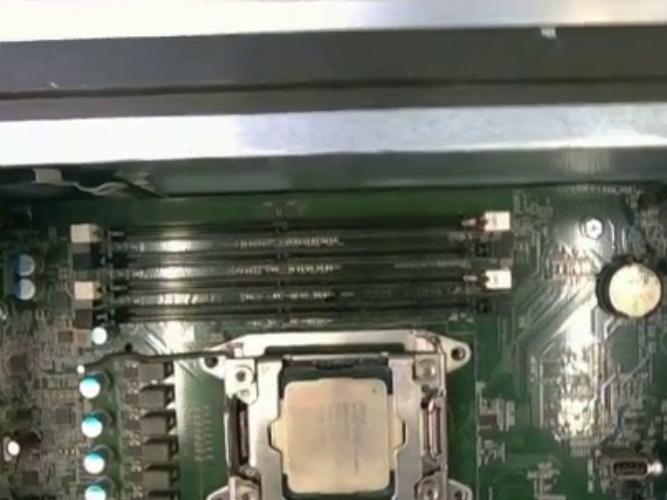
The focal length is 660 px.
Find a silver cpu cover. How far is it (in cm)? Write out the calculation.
Pixel: (336, 414)
Endpoints: (227, 432), (445, 426)
Size in the image = sqrt((445 - 227)**2 + (432 - 426)**2) = 218 px
True size ~ 8.2 cm
Distance = focal length * true size / size in the image = 660 * 8.2 / 218 = 24.8 cm
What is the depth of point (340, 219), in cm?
24.8
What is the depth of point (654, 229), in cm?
24.9
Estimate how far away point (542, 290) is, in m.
0.25
